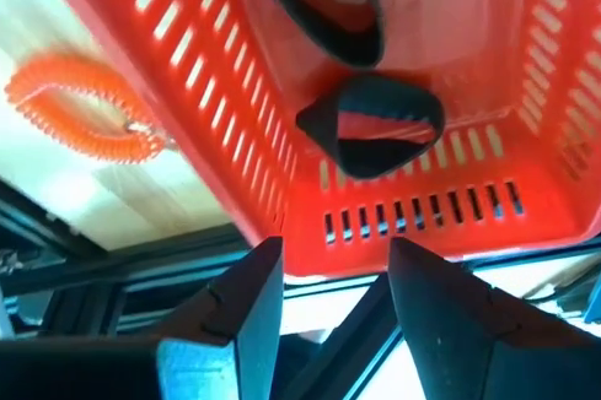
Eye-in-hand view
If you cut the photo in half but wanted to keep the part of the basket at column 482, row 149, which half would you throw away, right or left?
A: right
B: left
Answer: B
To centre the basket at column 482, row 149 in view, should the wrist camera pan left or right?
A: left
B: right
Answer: B
